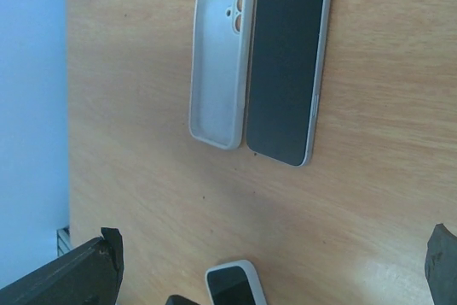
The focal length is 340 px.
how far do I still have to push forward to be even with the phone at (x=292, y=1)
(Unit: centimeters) around 20.3 centimeters
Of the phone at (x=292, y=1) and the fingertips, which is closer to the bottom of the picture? the fingertips
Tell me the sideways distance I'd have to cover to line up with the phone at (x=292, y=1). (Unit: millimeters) right: 15 millimeters
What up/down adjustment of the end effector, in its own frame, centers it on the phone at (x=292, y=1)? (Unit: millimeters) up: 53 millimeters
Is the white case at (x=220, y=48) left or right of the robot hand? left
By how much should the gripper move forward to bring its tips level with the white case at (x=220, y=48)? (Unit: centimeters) around 25.8 centimeters
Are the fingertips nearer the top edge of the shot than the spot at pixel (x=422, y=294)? yes
